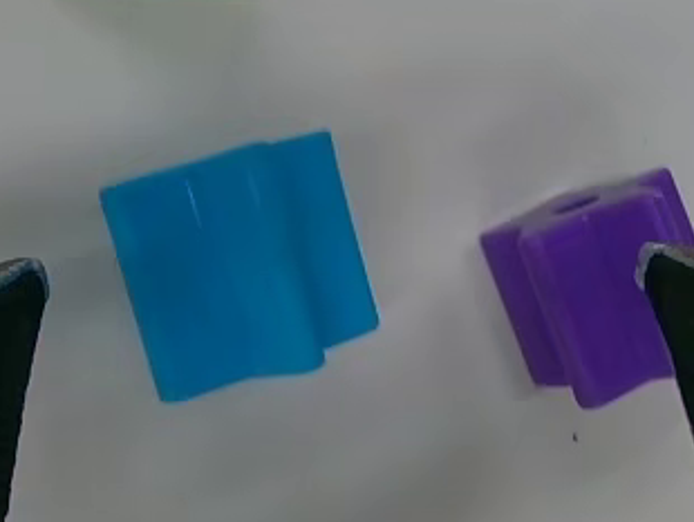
> Can you tell if the blue block at x=238, y=263 is more than 80 mm away from the camera? Answer yes or no.
Yes.
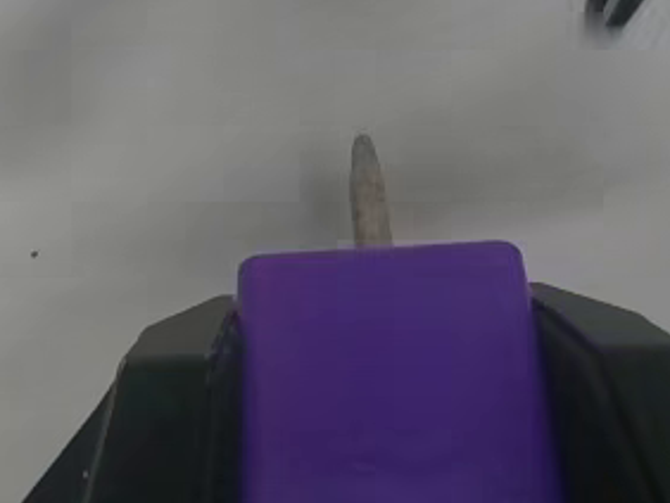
> Can you tell if the purple block at x=390, y=414 is more than 120 mm away from the camera? Answer yes or no.
No.
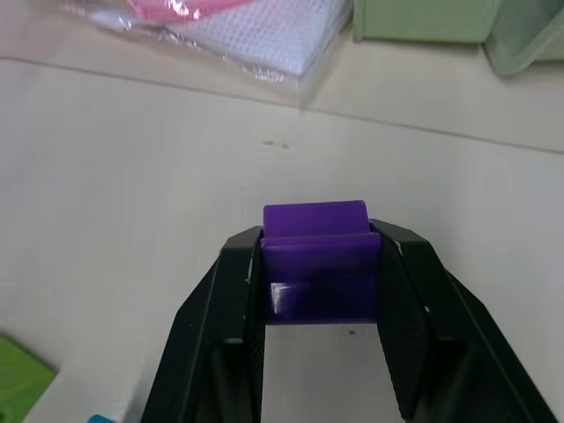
> Can you tell if the spot at pixel x=497, y=24 is more than 400 mm away from the camera? Answer yes or no.
No.
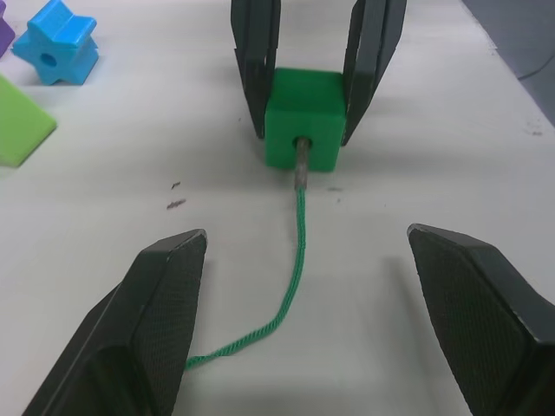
> Can you tell if the spot at pixel x=51, y=120 is more than 110 mm away from the camera? Answer yes or no.
Yes.
